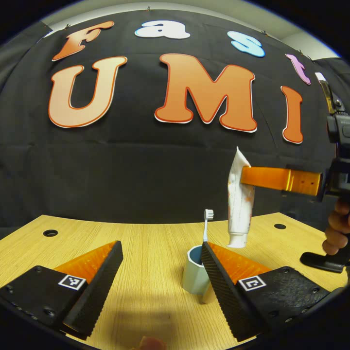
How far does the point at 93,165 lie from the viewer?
0.489m

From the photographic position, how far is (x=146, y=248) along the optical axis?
42.0 centimetres

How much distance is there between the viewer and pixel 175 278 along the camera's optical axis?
293mm

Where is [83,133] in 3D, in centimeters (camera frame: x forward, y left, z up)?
(45.4, 31.3, 16.7)

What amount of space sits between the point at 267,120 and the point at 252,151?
0.174 metres

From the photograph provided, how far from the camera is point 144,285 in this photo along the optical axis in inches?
10.29

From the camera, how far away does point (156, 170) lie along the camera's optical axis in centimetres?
52.0

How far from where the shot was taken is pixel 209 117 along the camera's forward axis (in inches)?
19.41

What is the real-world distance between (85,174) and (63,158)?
11.4cm

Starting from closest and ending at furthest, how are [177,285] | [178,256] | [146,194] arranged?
1. [177,285]
2. [178,256]
3. [146,194]

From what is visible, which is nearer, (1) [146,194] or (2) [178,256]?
(2) [178,256]

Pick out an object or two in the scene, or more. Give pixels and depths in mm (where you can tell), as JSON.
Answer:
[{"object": "wooden bench", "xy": [152, 243], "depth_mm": 454}, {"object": "toothpaste", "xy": [238, 199]}, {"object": "cup", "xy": [195, 275], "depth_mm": 229}, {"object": "toothbrush", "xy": [208, 215]}]

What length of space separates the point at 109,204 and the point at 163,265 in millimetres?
324

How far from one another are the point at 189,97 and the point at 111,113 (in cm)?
26.9

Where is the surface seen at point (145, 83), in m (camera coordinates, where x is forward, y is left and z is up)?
(0.430, 0.092, 0.350)

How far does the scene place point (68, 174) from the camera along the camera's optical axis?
19.05 inches

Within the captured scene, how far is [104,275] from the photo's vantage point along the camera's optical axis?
0.269 feet

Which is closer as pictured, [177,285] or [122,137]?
[177,285]
